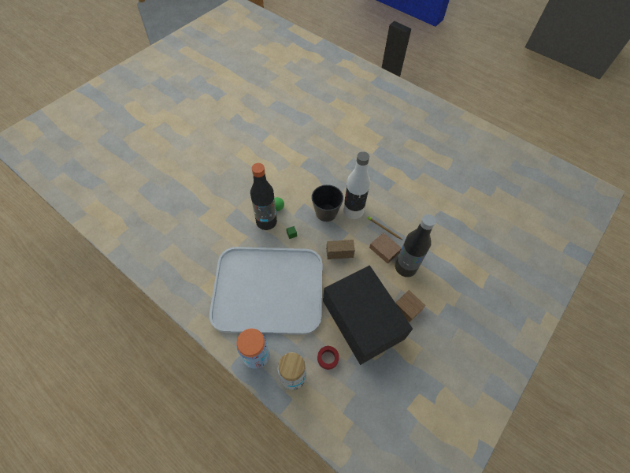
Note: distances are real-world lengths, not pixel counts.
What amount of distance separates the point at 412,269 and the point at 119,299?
4.097 feet

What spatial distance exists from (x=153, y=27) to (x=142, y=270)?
1.36 m

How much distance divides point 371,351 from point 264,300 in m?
0.30

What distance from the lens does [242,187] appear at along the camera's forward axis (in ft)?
3.90

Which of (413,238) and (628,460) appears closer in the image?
(413,238)

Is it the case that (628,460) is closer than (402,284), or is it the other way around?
(402,284)

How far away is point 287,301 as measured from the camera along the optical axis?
100.2 centimetres

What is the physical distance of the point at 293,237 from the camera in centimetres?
109.9

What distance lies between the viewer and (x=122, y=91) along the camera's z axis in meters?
1.39

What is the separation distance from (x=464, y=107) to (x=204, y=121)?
1592mm

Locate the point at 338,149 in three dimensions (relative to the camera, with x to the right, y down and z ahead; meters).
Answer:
(0.075, -0.281, 1.273)

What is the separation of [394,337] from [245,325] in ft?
1.18

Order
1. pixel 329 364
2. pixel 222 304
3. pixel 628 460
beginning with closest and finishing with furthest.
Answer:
1. pixel 329 364
2. pixel 222 304
3. pixel 628 460

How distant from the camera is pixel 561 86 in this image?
93.81 inches

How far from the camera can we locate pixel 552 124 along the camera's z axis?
221.6 centimetres

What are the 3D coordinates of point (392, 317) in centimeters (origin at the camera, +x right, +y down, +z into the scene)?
(17.7, 18.4, 90.0)

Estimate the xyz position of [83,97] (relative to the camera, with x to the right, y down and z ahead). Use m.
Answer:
(-0.805, -0.484, 1.375)

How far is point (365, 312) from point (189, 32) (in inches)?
52.97

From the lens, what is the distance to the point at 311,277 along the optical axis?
1036 mm

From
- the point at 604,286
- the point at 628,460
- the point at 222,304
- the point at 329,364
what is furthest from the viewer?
the point at 604,286

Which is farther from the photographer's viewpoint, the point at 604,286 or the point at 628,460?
the point at 604,286

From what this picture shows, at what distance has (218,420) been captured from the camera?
1413 millimetres

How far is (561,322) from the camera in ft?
5.33
